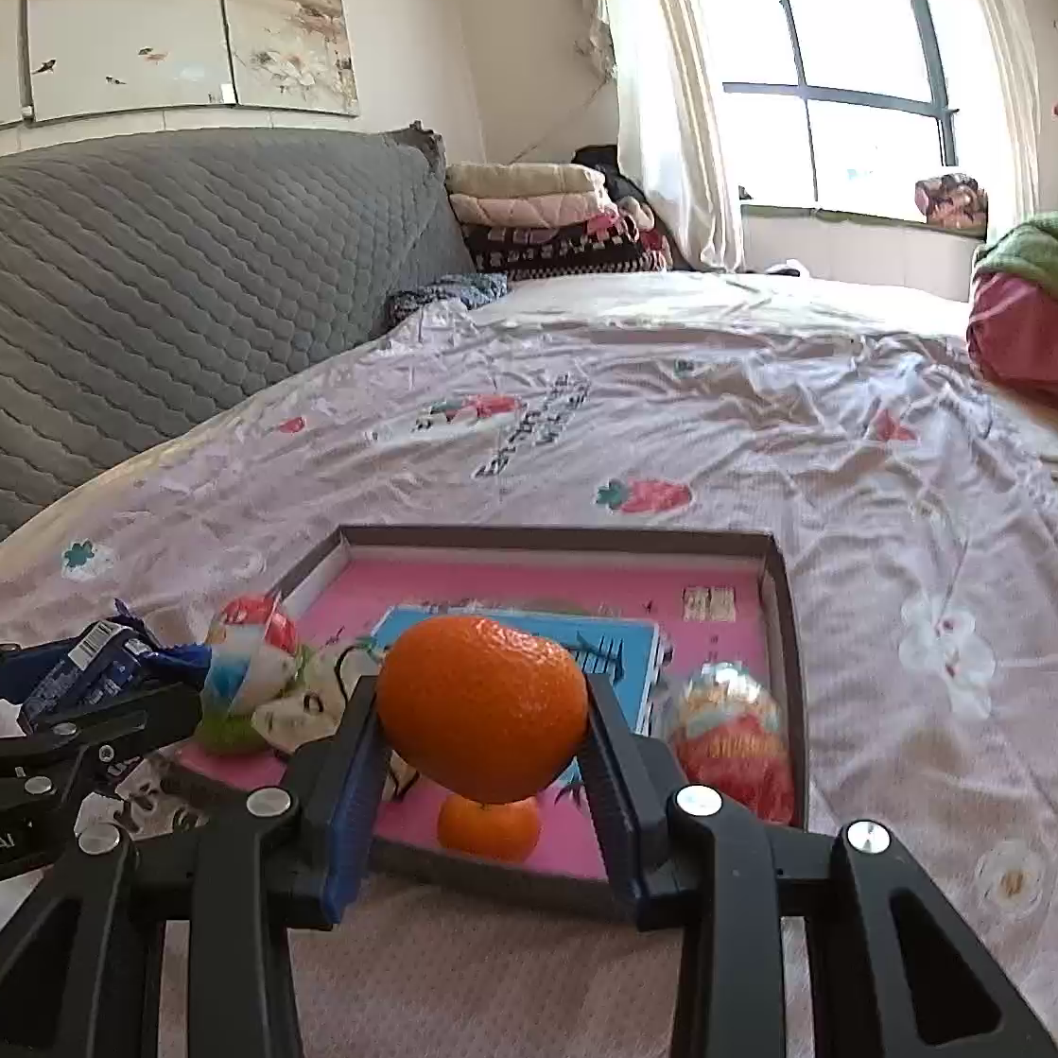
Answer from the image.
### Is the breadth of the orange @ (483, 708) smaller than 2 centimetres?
no

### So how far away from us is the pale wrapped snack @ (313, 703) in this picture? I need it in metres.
0.225

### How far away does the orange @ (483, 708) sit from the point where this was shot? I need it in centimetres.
9.4

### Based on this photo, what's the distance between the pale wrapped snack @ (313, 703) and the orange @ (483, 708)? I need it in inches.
6.0

